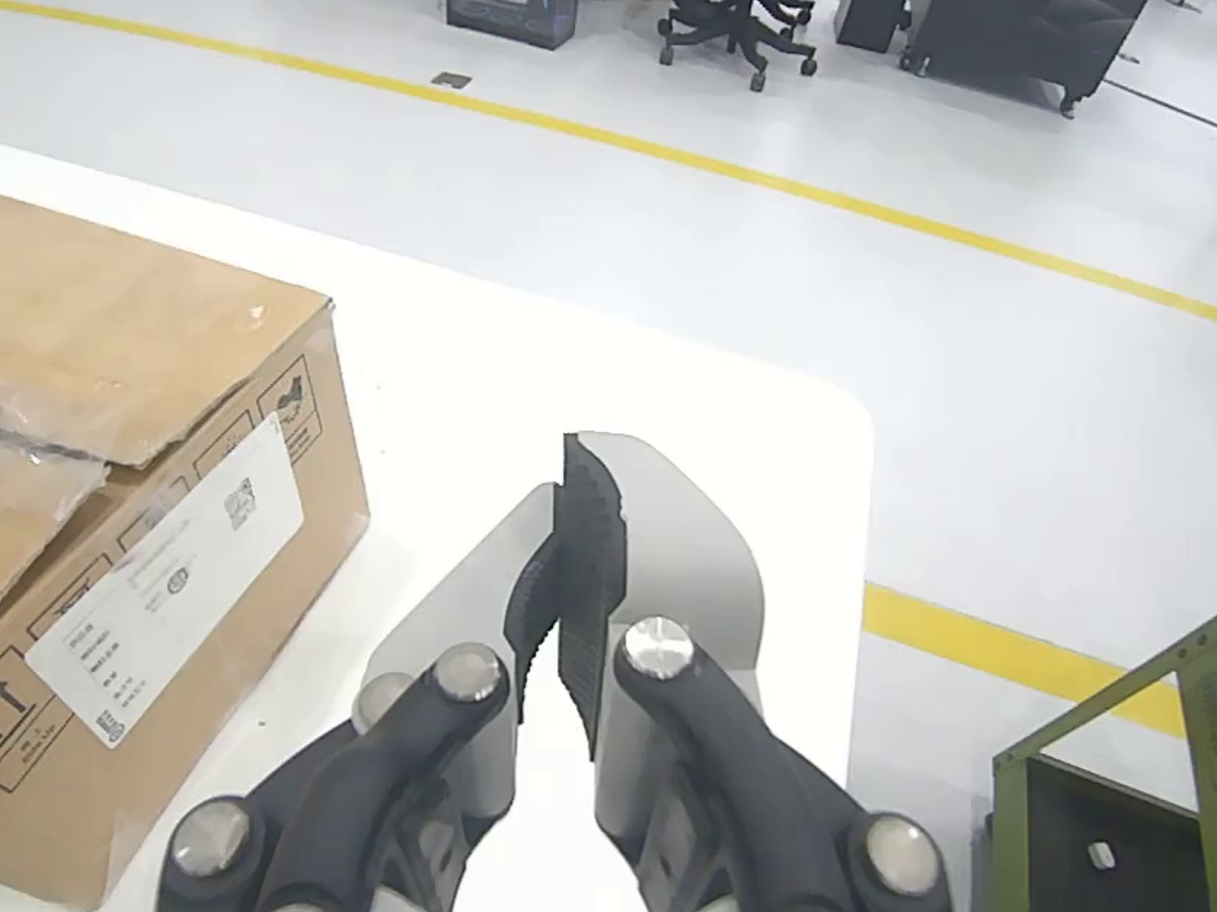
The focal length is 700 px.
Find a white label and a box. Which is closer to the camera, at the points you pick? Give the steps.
White label: pixel (128, 634), depth ≈ 25.9 cm
Box: pixel (12, 485), depth ≈ 23.3 cm
Comparison: 23.3 < 25.9
Closer to the camera: box
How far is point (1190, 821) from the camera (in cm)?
84.4
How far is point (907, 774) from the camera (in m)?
1.00
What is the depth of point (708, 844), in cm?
7.5
